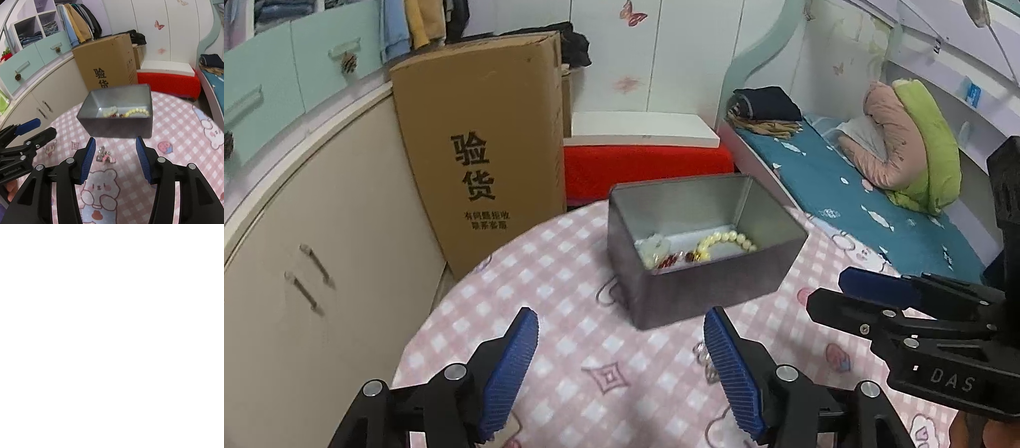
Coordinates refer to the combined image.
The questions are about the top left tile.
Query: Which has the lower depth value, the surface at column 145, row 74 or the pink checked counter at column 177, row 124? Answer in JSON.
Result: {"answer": "pink checked counter at column 177, row 124"}
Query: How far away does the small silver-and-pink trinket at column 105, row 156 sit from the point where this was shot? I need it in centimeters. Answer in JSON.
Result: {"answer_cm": 20.1}
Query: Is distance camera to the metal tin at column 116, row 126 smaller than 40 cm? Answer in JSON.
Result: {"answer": true}
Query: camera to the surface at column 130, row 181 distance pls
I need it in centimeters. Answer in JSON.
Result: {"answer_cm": 15.5}
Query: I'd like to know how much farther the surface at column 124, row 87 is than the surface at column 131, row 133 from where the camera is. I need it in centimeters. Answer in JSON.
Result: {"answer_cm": 3.5}
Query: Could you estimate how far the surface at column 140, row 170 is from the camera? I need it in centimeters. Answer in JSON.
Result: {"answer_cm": 16.4}
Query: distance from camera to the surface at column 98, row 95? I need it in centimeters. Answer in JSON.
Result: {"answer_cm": 26.9}
